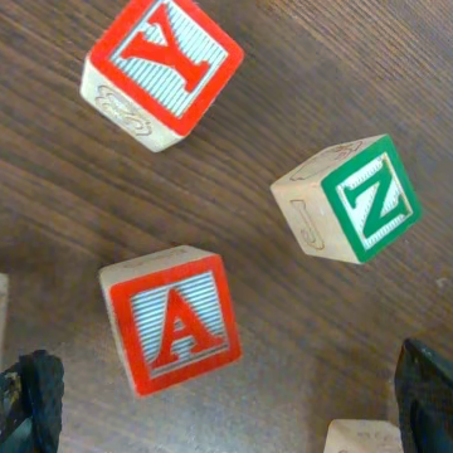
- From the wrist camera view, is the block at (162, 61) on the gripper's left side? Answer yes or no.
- Yes
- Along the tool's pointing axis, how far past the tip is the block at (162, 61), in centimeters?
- About 3.9 centimeters
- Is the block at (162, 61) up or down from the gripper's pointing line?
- Up
